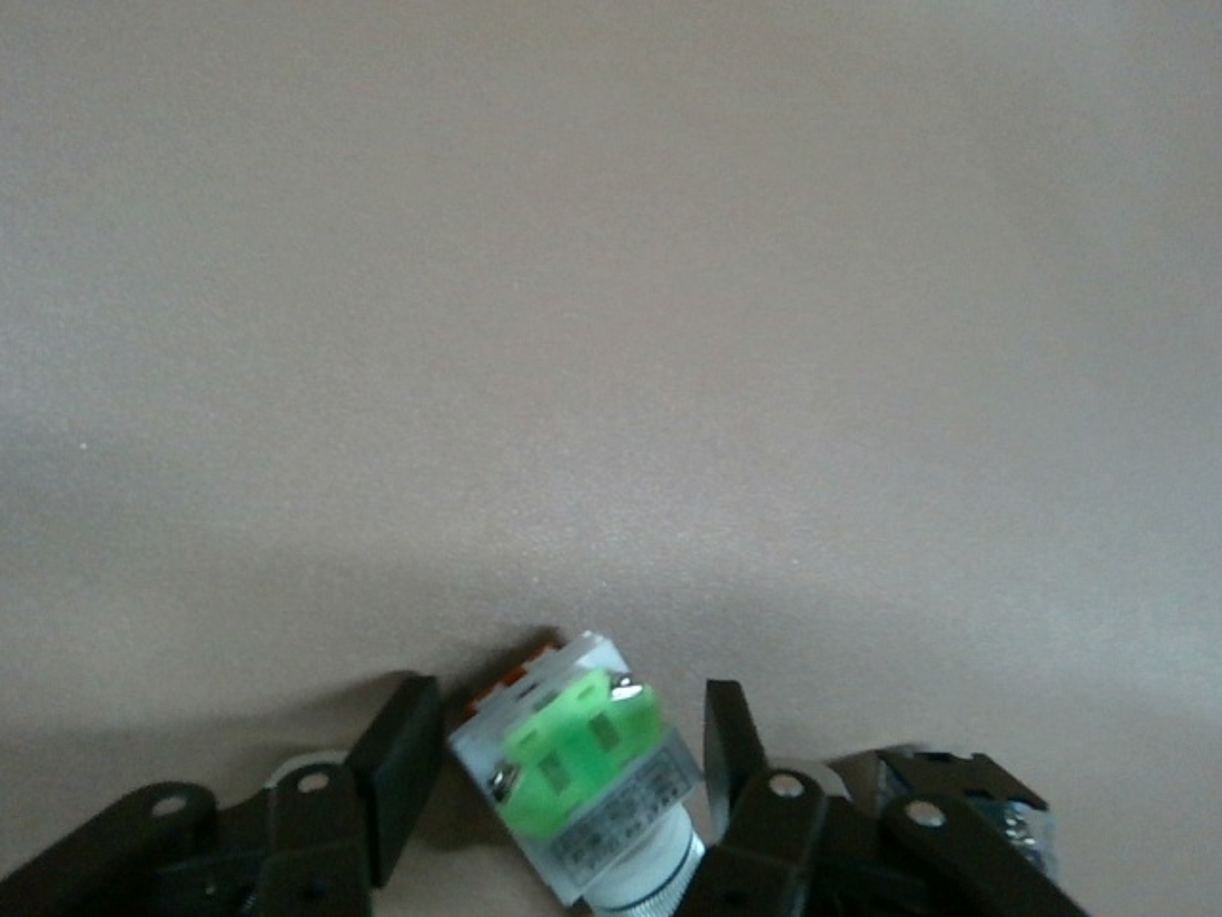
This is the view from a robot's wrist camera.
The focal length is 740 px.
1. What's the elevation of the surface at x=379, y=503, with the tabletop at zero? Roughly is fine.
Roughly 0 centimeters
